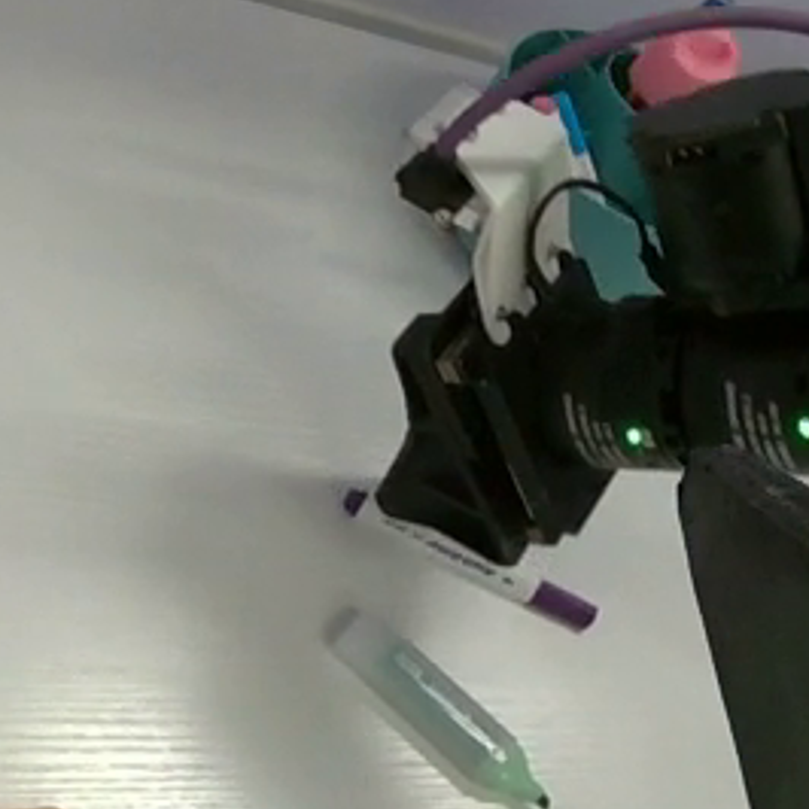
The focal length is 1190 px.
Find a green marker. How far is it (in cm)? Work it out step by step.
Pixel: (396, 670)
Edges: (342, 619), (544, 808)
Span in the image = √((544 - 342)² + (808 - 619)²) = 277 px
Actual span ≈ 10.5 cm
Distance = focal length · actual span / span in the image = 1190 · 10.5 / 277 = 45.1 cm
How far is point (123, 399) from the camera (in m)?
0.49
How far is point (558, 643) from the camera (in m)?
0.51
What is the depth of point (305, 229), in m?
0.60
